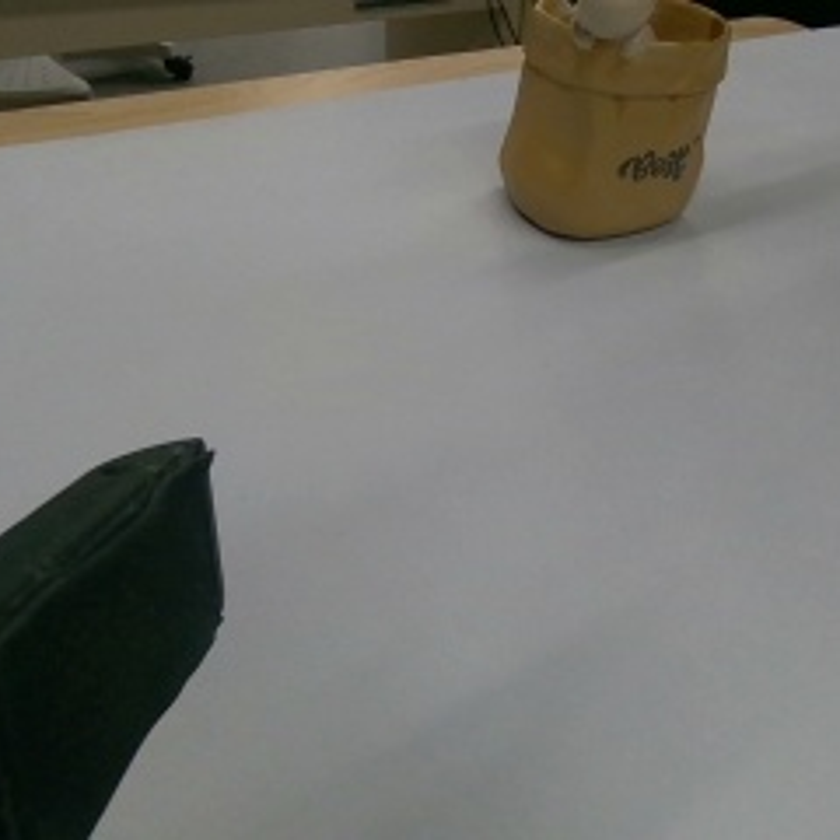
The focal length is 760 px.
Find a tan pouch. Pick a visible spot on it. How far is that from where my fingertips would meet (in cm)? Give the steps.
Where the fingertips would meet: pixel (569, 470), depth: about 11.4 cm
Tan pouch: pixel (603, 141), depth: about 28.4 cm
Ahead = object depth - fingertip depth = 28.4 - 11.4 = 17.0 cm
Right of the fingertips: about 2.7 cm
Down from the fingertips: about -11.2 cm
Distance = sqrt(ahead^2 + right^2 + down^2) = sqrt(17.0^2 + 2.7^2 + (-11.2)^2) = 20.5 cm
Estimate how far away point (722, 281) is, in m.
0.301
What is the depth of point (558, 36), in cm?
27.0
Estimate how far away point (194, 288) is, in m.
0.266
